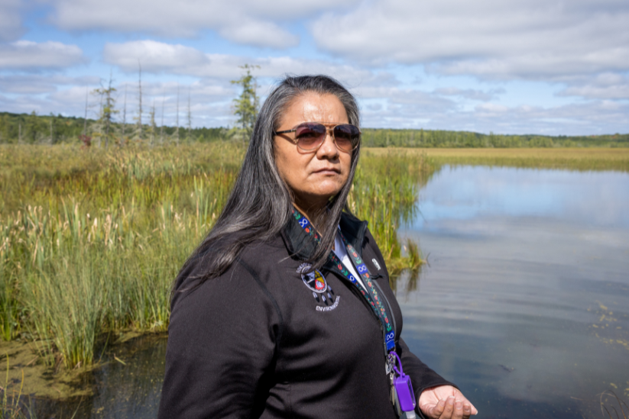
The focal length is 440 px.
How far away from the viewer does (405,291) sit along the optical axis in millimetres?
6430

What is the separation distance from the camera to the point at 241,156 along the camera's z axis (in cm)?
1278

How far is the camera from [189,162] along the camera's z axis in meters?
10.0

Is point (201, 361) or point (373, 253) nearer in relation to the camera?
point (201, 361)

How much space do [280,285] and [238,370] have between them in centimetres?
25

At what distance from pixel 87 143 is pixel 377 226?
15.9 meters

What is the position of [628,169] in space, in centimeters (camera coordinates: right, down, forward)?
(2728, -345, 3821)

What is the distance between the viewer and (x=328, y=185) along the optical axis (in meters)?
1.57

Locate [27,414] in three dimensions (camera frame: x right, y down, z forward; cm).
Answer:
(-202, 144, 311)

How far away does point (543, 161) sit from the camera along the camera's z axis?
48150 mm

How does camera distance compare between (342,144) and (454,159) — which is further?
(454,159)

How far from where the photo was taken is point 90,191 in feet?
24.0

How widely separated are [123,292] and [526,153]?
7238cm

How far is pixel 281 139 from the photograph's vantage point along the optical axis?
1.57 m

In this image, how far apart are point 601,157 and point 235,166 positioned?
55.0 meters

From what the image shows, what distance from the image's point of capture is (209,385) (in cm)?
113

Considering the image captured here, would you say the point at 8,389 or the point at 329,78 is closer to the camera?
the point at 329,78

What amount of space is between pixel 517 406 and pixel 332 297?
10.1ft

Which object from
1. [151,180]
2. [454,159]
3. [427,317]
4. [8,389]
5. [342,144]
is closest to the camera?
[342,144]

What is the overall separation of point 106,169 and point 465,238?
8054mm

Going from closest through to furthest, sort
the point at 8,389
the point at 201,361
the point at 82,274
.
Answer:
the point at 201,361 → the point at 8,389 → the point at 82,274

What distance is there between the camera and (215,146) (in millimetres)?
13907

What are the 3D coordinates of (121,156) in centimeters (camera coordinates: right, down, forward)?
(-441, -122, 1016)
